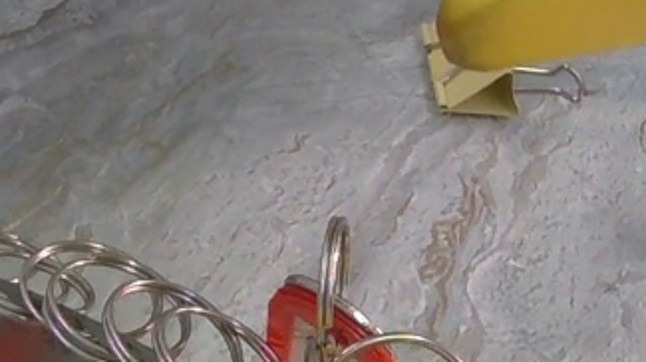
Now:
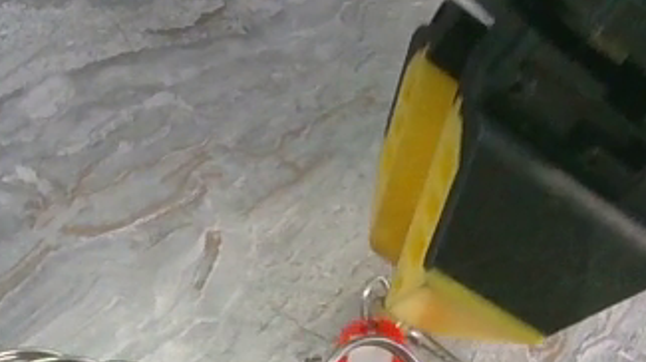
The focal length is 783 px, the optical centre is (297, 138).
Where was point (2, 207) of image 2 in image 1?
out of view
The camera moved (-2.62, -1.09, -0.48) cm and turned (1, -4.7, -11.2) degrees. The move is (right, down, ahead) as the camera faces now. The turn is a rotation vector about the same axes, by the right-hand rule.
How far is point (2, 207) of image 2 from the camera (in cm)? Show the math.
Match in image 1: out of view, so can't triangulate
Depth by eye ≈ 26.4 cm
